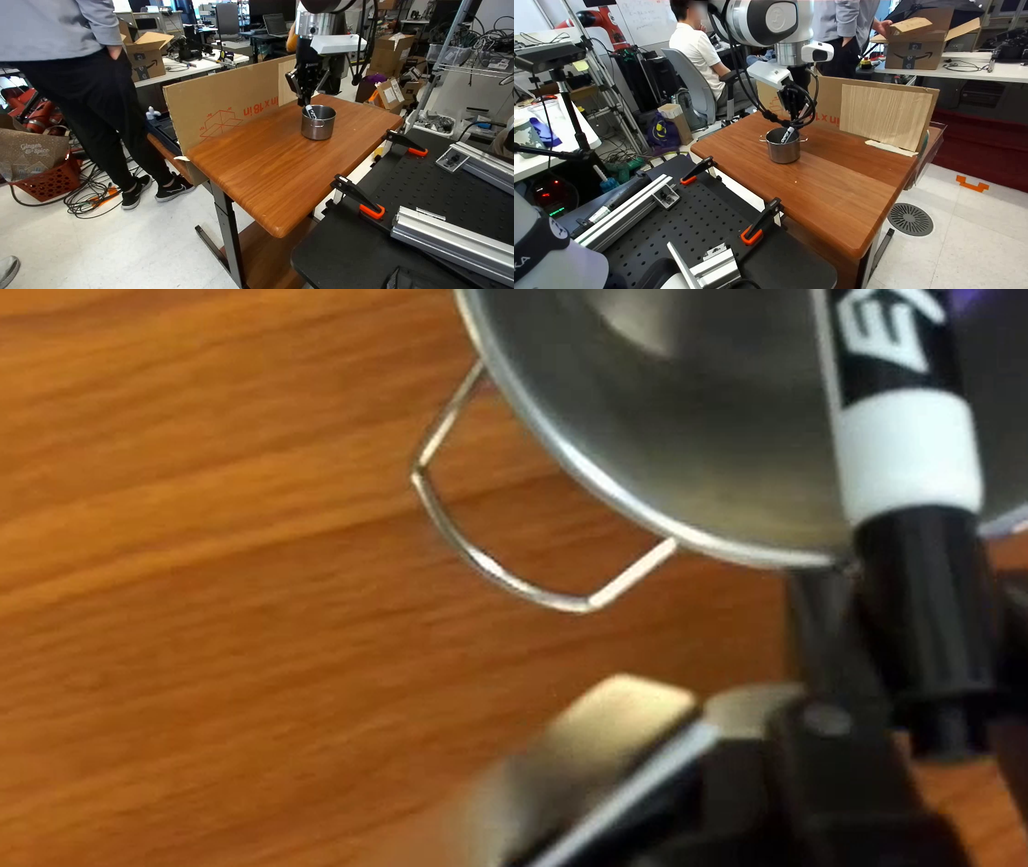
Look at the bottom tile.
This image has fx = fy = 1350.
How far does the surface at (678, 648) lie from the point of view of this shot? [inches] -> ~9.5 in
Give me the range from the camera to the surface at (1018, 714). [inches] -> ~5.6 in
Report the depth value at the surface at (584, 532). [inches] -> ~9.2 in
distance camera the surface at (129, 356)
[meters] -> ~0.227 m
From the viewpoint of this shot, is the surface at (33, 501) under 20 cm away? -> no
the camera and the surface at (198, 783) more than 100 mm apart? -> yes
